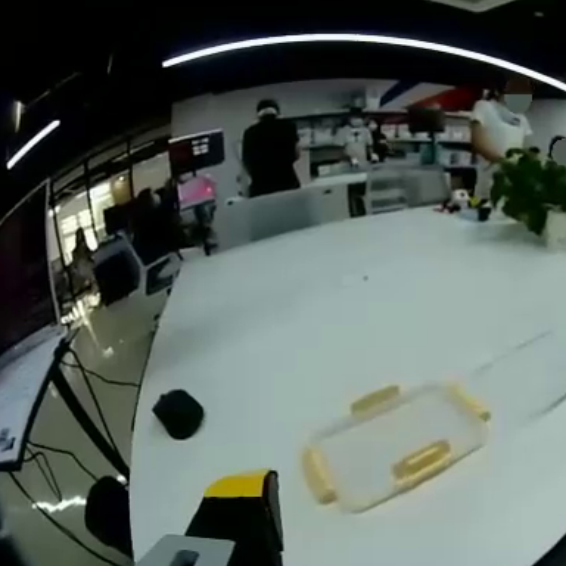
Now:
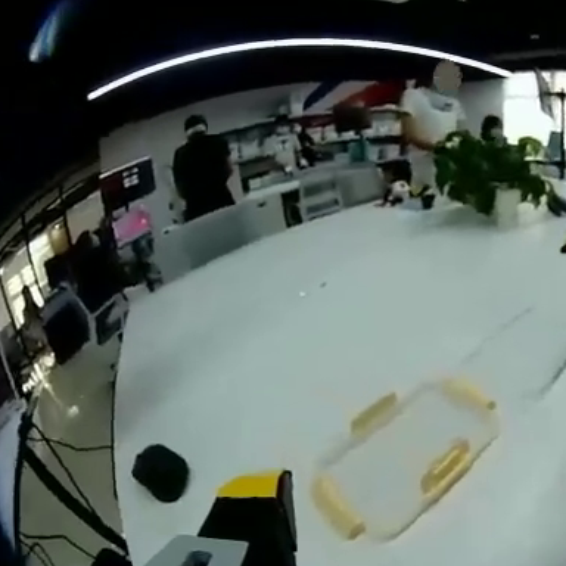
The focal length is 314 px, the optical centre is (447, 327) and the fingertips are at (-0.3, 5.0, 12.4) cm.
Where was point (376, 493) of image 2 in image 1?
[356, 470]
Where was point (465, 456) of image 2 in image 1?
[444, 455]
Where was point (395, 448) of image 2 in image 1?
[385, 436]
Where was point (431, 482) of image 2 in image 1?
[404, 471]
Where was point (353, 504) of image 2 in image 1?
[333, 476]
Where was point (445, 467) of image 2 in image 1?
[421, 461]
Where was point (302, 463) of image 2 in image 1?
[299, 435]
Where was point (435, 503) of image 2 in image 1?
[407, 491]
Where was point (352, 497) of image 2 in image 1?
[334, 470]
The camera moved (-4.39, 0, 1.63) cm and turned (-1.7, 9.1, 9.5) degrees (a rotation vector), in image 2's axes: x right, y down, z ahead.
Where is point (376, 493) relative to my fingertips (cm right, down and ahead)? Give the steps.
Match in image 1: (356, 470)
Lens distortion: large, but it has little effect on this depth
Without the rotation = (356, 470) rotated by (1.7, -9.1, -9.5) degrees = (327, 484)
Shift in x = 327 - 376 = -49 px
Pixels from centre = 327 - 447 = -120 px
Depth = (focal length × move right - pixels from centre × move ahead) / shift = (314 × (-4.39) - (-120) × 1.63) / (-49) = (-1378.46 - (-195.6)) / (-49) = -1182.86 / (-49) = 24.1 cm
Right of the camera ≈ -6.1 cm
Down from the camera ≈ 14.4 cm
Offset = (right, down, depth) - fingertips = (-6.1, 14.4, 24.1) - (-0.3, 5.0, 12.4) = (-5.8, 9.4, 11.7) cm
Between the fingers? no
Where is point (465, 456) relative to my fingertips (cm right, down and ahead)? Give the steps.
Match in image 1: (444, 455)
Lens distortion: small
Without the rotation = (444, 455) rotated by (1.7, -9.1, -9.5) degrees = (415, 448)
Shift in x = 415 - 465 = -50 px
Pixels from centre = 415 - 447 = -32 px
Depth = (focal length × move right - pixels from centre × move ahead) / shift = (314 × (-4.39) - (-32) × 1.63) / (-50) = (-1378.46 - (-52.16)) / (-50) = -1326.3 / (-50) = 26.5 cm
Right of the camera ≈ 1.6 cm
Down from the camera ≈ 11.6 cm
Offset = (right, down, depth) - fingertips = (1.6, 11.6, 26.5) - (-0.3, 5.0, 12.4) = (1.9, 6.6, 14.1) cm
Between the fingers? no
